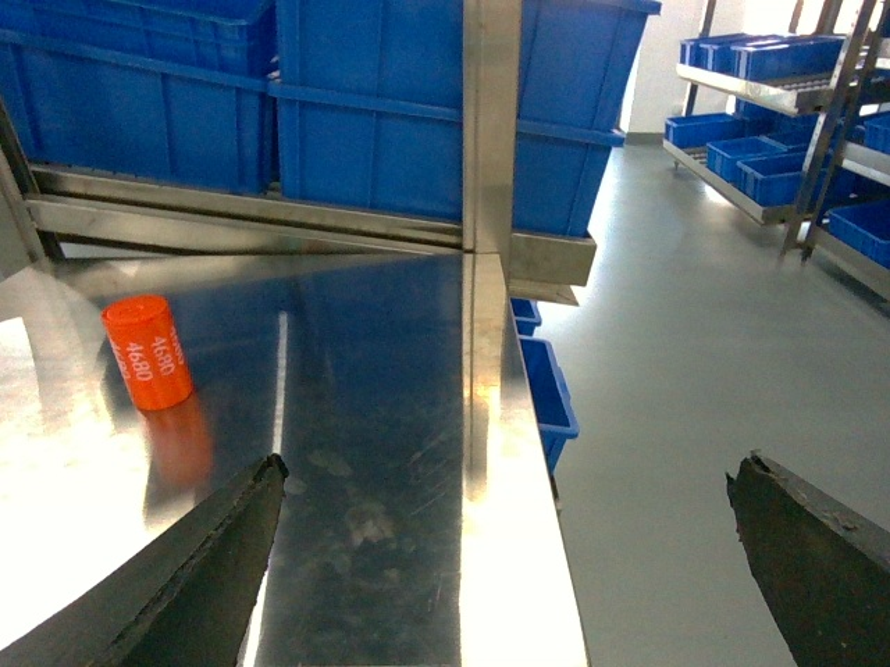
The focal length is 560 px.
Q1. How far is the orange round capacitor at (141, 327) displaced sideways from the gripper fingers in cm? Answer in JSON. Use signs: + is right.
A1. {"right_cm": -24.9}

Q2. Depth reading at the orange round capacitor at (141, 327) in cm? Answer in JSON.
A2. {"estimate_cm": 41.9}

